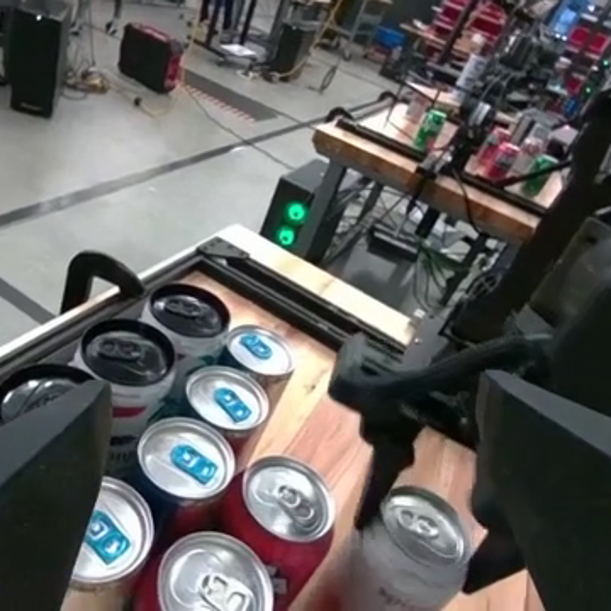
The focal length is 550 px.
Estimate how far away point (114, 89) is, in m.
4.317
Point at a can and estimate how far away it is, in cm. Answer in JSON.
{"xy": [279, 501], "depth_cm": 29.8}
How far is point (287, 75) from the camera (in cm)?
546.4
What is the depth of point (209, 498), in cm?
27.8
